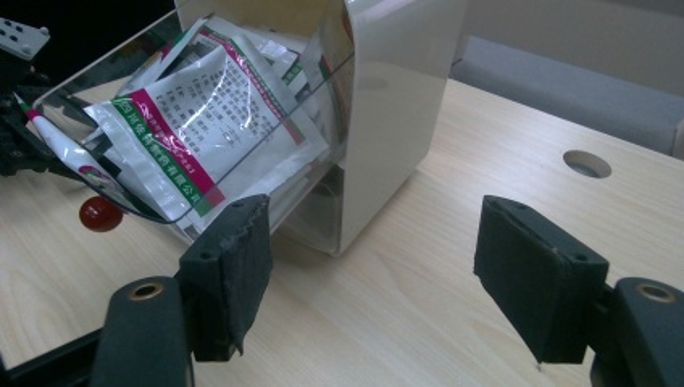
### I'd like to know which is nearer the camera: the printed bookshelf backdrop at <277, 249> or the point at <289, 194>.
not in this picture

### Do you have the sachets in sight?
yes

